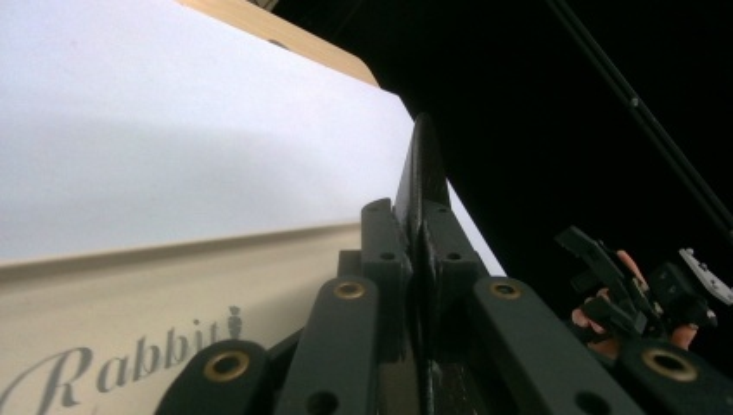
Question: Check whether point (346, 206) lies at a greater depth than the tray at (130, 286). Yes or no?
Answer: Yes.

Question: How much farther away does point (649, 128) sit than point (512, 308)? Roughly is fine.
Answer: Approximately 42 in.

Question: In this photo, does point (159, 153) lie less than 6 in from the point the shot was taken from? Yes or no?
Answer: No.

